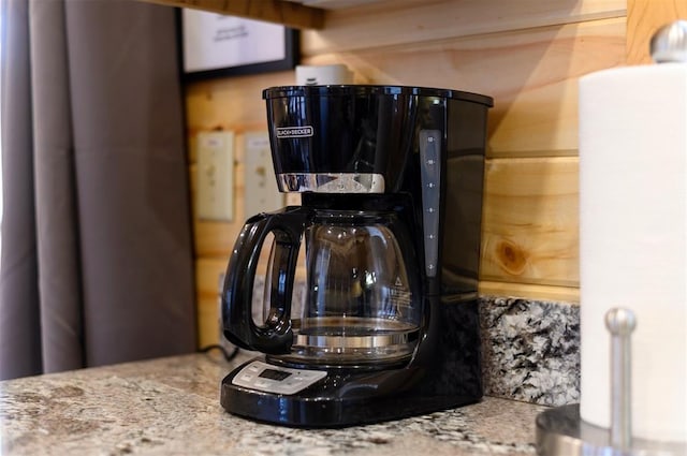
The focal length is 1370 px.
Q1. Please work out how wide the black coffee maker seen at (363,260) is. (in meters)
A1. 0.24 metres

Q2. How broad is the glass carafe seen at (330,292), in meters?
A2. 0.19 metres

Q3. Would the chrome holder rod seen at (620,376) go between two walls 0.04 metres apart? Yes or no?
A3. Yes

